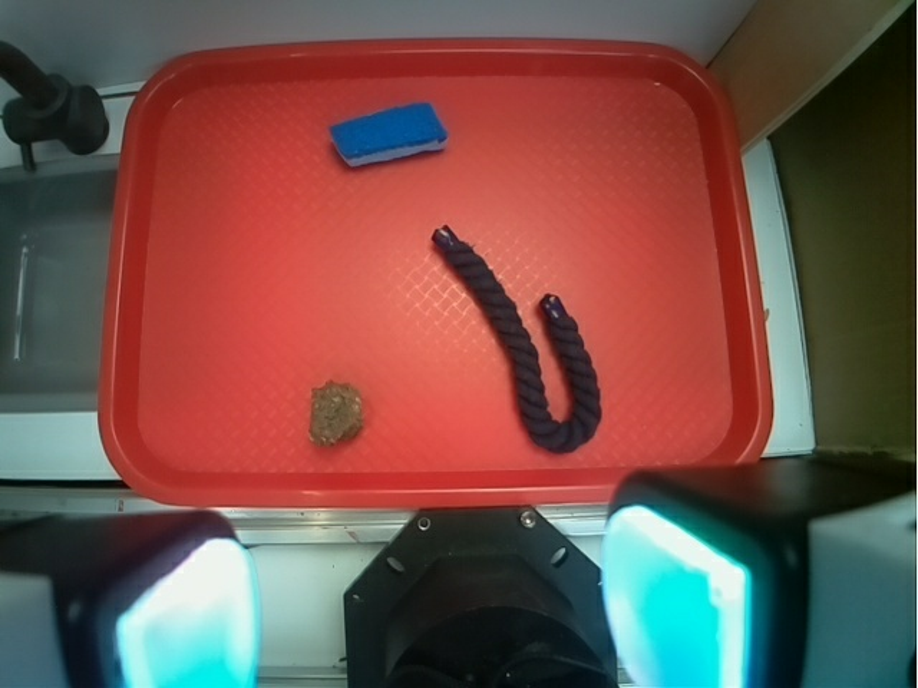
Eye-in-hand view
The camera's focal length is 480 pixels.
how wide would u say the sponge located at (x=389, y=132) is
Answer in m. 0.033m
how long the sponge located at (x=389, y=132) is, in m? 0.072m
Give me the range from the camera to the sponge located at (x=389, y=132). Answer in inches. 12.1in
